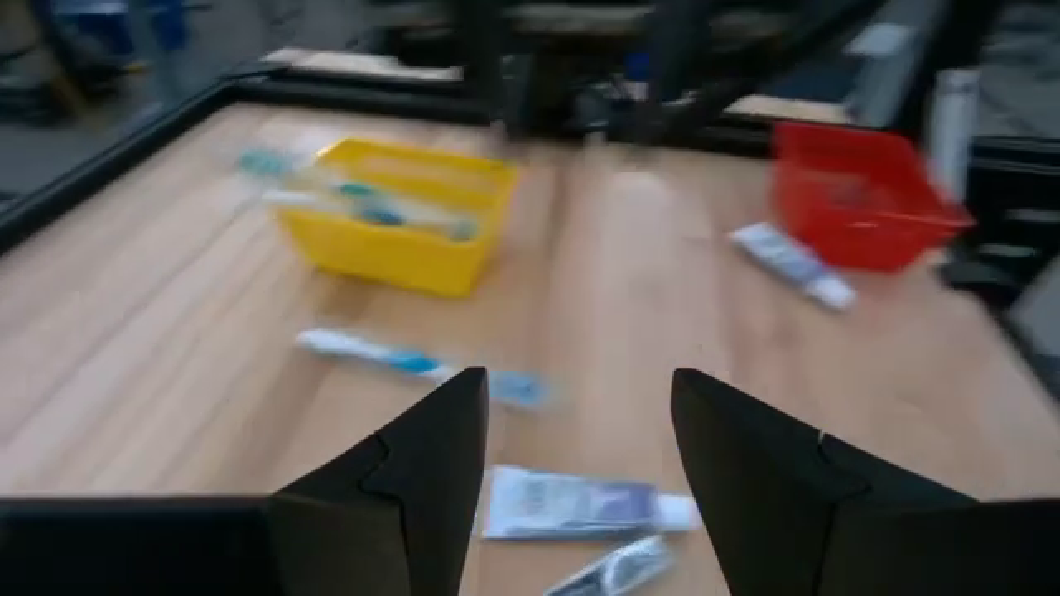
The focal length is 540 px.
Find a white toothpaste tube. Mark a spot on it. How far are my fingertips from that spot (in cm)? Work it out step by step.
Where the fingertips would meet: pixel (584, 396), depth ~ 11.0 cm
White toothpaste tube: pixel (774, 249), depth ~ 41.7 cm
Ahead = object depth - fingertip depth = 41.7 - 11.0 = 30.7 cm
Right of the fingertips ~ 17.7 cm
Down from the fingertips ~ -6.1 cm
Total distance = sqrt(ahead**2 + right**2 + down**2) = sqrt(30.7**2 + 17.7**2 + (-6.1)**2) = 36.0 cm
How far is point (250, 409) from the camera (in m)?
0.298
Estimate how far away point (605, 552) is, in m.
0.250
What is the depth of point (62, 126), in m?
2.243
